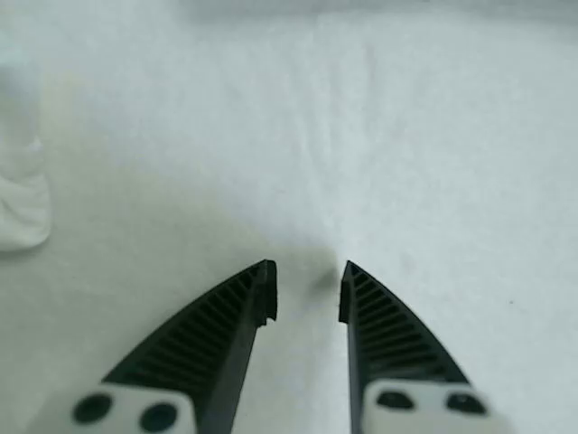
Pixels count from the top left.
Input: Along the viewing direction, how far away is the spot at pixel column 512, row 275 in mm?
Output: 139
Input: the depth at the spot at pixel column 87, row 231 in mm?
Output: 122
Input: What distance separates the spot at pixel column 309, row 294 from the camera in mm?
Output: 131
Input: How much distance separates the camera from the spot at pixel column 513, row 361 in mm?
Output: 141
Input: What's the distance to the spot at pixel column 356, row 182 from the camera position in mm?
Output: 130
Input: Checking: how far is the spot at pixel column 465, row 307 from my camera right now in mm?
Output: 138
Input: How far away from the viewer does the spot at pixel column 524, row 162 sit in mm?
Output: 136
